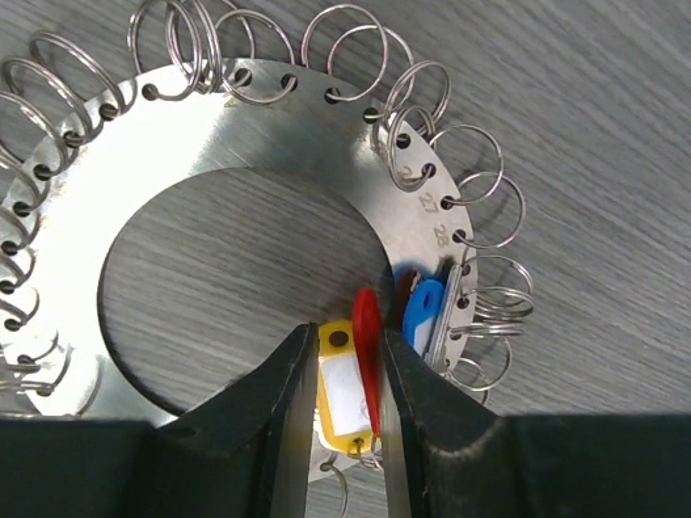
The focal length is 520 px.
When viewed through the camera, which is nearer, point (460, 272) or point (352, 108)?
point (352, 108)

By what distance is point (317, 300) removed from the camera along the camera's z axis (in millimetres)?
159

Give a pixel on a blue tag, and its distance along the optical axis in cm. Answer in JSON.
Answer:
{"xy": [422, 311], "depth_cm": 15.4}

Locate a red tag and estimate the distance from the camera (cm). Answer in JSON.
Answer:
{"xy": [366, 335], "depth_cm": 15.1}

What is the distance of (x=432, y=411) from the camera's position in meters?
0.08

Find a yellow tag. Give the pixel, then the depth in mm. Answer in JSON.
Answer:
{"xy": [341, 394], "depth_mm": 163}

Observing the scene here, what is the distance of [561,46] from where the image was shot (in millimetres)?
144

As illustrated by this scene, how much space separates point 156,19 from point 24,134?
43mm

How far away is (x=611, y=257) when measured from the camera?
17.3 centimetres

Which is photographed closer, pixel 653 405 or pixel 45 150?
pixel 45 150

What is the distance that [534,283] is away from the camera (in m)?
0.17

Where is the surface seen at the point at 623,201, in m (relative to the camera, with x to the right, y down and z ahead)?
(0.090, -0.019, 0.166)

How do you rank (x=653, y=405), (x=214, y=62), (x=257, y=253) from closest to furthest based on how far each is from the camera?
(x=214, y=62) → (x=257, y=253) → (x=653, y=405)

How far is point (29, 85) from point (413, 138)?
97 mm

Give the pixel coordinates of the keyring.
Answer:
(203,131)

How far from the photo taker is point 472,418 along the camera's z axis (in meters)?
0.08

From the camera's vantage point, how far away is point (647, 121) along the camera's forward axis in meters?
0.16

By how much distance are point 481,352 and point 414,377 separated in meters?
0.08

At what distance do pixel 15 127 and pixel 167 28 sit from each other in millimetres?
45

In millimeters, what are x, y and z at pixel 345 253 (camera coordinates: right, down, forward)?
(0, -1, 155)

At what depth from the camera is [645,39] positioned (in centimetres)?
14.8
